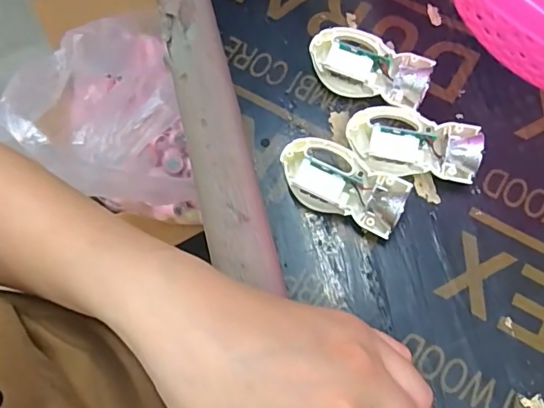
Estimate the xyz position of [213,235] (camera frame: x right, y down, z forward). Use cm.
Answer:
(-3.0, 1.6, 24.4)

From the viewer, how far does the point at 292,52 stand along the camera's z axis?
0.911ft

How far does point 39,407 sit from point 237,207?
12.3 centimetres

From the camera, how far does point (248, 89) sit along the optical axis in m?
0.274

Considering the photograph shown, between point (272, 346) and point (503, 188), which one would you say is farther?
point (503, 188)

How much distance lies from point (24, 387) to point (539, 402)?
228 mm

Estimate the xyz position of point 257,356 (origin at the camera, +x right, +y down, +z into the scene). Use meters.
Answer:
(-0.005, 0.056, 0.174)

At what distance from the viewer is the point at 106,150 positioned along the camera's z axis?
1.959 feet

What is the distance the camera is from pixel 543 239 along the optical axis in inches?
9.21

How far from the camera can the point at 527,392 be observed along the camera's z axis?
215 mm

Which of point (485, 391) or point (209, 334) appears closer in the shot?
point (209, 334)

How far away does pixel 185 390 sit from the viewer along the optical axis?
17.7 centimetres

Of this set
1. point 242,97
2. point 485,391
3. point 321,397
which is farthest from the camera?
point 242,97

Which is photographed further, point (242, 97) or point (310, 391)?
point (242, 97)

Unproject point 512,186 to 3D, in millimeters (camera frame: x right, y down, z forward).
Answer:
(126, -9, 242)

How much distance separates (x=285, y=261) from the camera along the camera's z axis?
0.245 metres

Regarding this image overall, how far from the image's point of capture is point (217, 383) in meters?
0.172

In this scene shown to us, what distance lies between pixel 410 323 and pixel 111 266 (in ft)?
0.469

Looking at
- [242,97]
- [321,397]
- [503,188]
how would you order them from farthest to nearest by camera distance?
[242,97] > [503,188] > [321,397]

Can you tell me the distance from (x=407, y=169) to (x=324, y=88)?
0.068m

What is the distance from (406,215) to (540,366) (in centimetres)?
9.5

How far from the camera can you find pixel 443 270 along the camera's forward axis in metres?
0.235
